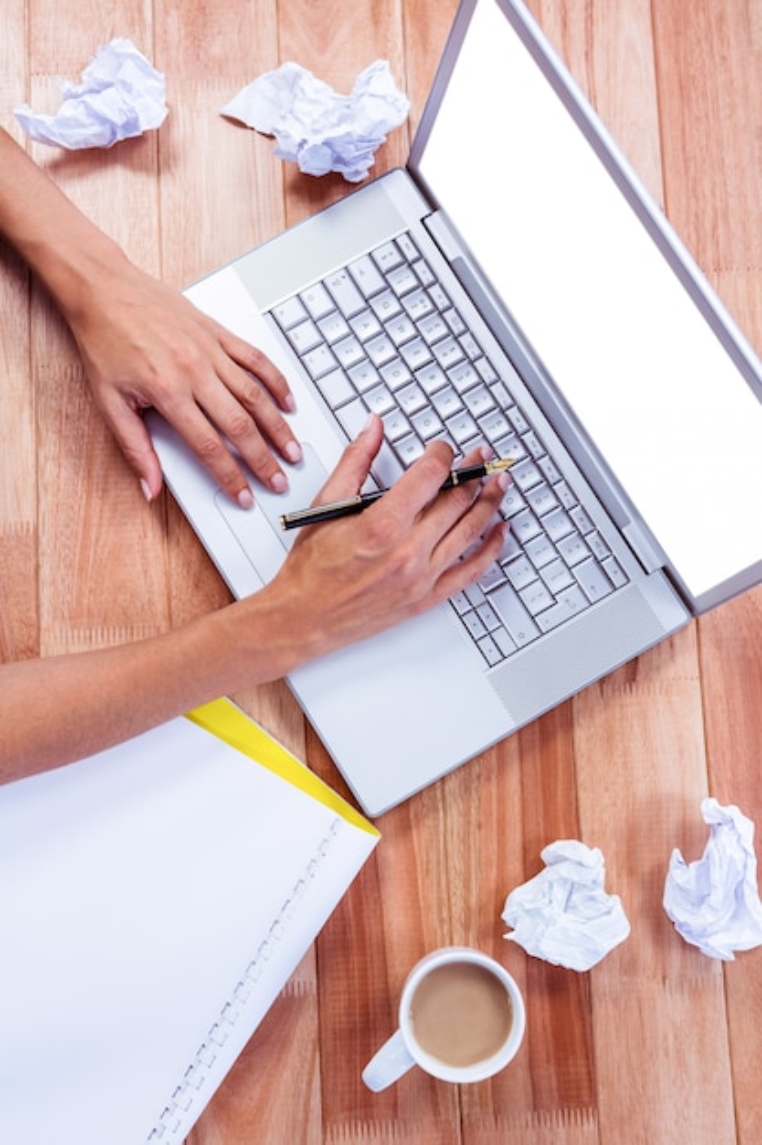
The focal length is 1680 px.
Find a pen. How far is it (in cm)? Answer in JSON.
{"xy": [379, 492], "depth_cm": 106.7}
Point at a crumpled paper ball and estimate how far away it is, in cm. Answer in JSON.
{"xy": [322, 117], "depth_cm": 110.8}
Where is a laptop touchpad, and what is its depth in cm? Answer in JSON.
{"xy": [271, 511], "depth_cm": 109.0}
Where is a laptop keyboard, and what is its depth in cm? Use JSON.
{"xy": [461, 406], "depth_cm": 108.1}
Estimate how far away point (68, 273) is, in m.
1.090
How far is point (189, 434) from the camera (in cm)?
108.2
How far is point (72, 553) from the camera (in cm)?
110.6
